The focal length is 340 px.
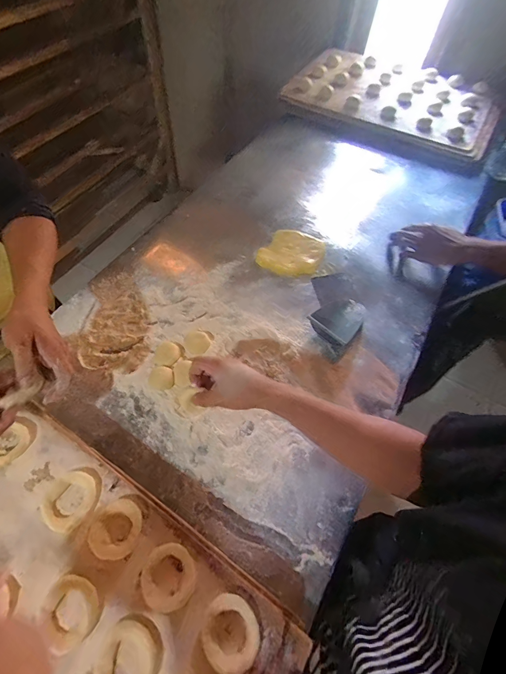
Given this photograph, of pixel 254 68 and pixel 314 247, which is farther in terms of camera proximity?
pixel 254 68

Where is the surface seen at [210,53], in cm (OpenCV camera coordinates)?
(-18.6, -124.5, 138.7)

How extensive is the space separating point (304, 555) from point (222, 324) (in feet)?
1.285

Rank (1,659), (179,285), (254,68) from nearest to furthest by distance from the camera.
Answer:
(1,659), (179,285), (254,68)

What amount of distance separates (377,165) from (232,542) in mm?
1068

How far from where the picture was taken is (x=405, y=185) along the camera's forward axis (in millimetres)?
941

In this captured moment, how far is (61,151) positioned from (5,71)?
46.2 cm

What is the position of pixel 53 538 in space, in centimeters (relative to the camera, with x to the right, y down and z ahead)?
(-25.1, 25.0, 42.9)

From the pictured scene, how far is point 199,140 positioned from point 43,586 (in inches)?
80.18

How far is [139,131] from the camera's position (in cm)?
188.2

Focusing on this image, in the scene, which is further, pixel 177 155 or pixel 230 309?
pixel 177 155

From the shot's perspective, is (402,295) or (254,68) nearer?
(402,295)

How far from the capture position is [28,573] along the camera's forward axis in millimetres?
411

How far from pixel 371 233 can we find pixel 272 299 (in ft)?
1.039

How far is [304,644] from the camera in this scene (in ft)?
1.372

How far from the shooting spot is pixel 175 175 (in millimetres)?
2119

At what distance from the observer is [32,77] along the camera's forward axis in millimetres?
1568

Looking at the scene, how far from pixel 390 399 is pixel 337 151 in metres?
0.853

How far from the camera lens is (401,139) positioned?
101.1 cm

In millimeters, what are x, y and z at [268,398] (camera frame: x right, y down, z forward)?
(21, 82, 465)

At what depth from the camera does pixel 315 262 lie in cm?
74.4

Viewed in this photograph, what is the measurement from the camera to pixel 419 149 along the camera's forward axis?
102.3 centimetres

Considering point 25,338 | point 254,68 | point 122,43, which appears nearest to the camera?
point 25,338
